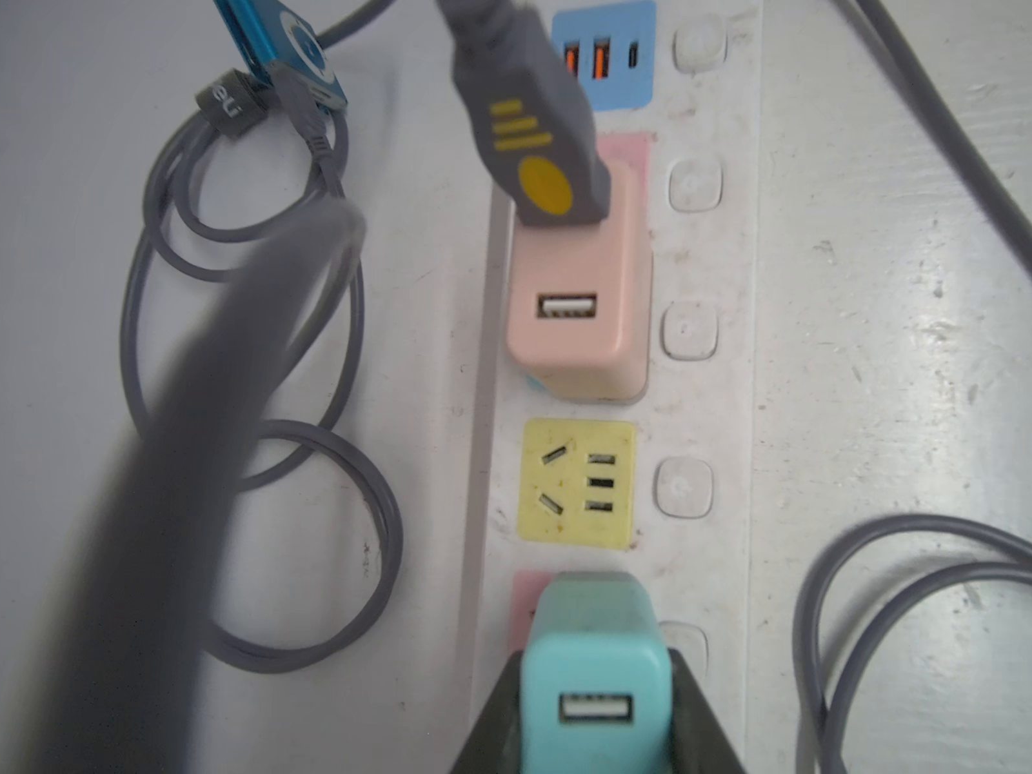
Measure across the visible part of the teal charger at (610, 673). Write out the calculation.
Real size ~ 2.6 cm
Edge pixels: (521, 673), (671, 673)
Size in the image = 671 - 521 = 150 px
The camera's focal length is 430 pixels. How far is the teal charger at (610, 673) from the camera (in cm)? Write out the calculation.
Distance = focal length * real size / size in the image = 430 * 2.6 / 150 = 7.5 cm
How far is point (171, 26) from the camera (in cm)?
22.8
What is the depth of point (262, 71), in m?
0.173
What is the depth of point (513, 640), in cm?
13.0
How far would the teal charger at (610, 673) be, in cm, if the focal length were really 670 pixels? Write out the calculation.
Distance = focal length * real size / size in the image = 670 * 2.6 / 150 = 11.6 cm
